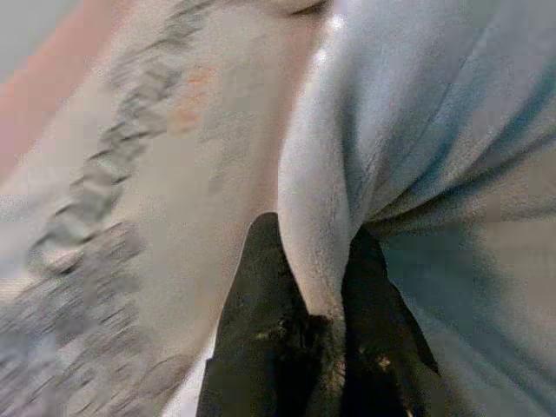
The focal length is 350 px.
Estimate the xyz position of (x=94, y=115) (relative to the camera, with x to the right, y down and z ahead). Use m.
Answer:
(-0.282, -0.139, 0.536)

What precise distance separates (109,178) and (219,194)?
0.158 metres

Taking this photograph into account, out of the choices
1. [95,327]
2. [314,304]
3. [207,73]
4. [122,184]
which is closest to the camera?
[314,304]

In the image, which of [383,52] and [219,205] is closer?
[383,52]

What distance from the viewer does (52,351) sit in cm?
39.6

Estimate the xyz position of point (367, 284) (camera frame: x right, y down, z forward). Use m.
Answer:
(0.015, 0.014, 0.061)

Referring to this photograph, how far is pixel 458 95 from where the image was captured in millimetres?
71

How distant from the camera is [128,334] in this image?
43.0 centimetres

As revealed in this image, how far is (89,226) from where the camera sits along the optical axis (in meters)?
0.461

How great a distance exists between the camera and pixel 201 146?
57.2 centimetres

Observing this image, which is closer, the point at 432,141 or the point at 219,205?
the point at 432,141

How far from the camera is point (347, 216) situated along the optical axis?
0.063 m

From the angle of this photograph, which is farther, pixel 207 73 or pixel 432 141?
pixel 207 73

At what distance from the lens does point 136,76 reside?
59.6 centimetres

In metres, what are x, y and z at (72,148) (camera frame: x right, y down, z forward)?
(-0.294, -0.084, 0.501)

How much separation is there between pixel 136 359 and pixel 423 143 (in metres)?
0.452

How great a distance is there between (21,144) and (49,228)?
13.5 cm

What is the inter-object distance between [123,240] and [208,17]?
50.8cm

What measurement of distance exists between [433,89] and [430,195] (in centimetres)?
2.2

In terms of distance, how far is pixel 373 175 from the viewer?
0.064 metres

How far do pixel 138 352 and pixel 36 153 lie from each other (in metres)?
0.303

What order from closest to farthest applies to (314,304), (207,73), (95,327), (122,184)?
(314,304)
(95,327)
(122,184)
(207,73)

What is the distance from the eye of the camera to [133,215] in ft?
1.601
